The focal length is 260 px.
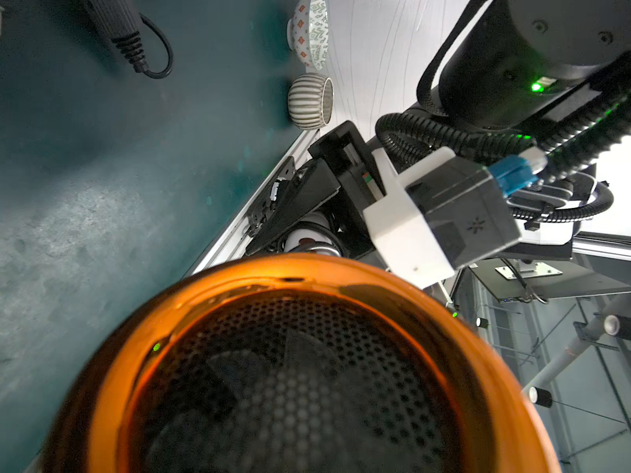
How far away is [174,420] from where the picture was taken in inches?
2.50

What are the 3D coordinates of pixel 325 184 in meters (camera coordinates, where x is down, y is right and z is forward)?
(-0.031, 0.006, 0.170)

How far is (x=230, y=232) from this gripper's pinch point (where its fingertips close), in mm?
341

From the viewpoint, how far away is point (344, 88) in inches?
25.82

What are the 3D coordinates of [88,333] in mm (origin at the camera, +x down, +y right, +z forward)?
(82, -206, 224)

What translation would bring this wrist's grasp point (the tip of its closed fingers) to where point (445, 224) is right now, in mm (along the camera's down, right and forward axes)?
(-52, 60, 16)

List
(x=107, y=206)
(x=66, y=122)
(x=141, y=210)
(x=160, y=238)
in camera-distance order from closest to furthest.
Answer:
(x=66, y=122) → (x=107, y=206) → (x=141, y=210) → (x=160, y=238)

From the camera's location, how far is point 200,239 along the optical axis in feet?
1.133

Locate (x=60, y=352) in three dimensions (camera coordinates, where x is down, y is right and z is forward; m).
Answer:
(0.091, -0.213, 0.205)

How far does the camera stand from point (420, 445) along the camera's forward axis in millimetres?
64

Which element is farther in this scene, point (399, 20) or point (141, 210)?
point (399, 20)

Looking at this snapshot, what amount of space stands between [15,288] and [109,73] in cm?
17.1

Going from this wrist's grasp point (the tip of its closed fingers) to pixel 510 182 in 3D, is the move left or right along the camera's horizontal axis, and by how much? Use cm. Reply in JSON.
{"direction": "right", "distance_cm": 8.9}

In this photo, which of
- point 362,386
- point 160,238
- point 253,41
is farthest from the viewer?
point 253,41

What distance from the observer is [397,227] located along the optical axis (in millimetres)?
115

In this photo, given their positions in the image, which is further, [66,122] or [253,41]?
[253,41]

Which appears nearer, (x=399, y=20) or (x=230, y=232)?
(x=230, y=232)

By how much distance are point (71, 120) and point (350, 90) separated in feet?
1.964

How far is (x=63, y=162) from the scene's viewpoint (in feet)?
0.604

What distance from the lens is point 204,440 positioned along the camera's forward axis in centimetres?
6.0

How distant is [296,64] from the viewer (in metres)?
0.538

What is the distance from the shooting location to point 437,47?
1.834 ft

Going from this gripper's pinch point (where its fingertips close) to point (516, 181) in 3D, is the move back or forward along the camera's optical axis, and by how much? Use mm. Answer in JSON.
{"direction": "forward", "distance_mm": 21}

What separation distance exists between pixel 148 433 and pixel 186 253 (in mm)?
291

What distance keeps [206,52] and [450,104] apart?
28.3 cm

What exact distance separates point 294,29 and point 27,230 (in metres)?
0.475

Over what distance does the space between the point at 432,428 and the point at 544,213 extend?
0.204 metres
